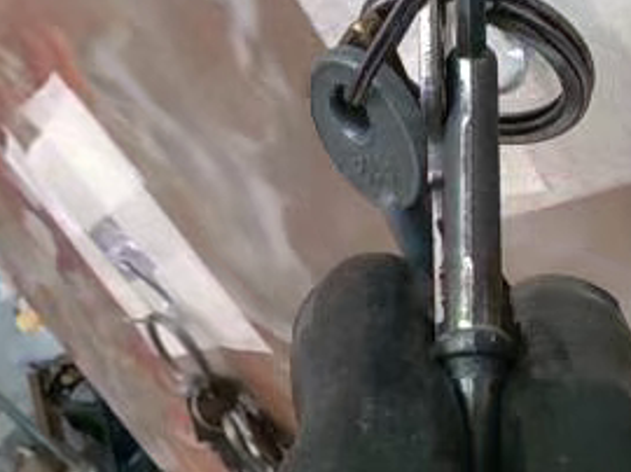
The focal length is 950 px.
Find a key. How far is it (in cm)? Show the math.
Position in the image: (377, 143)
Opposite edges: (335, 50), (412, 205)
Apparent size = √((412 - 335)² + (205 - 50)²) = 173 px
Actual size ≈ 2.0 cm
Depth = focal length · actual size / apparent size = 950 · 2.0 / 173 = 11.0 cm
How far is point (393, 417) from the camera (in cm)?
7.2
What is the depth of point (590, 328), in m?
0.09
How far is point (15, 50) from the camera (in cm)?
31.9
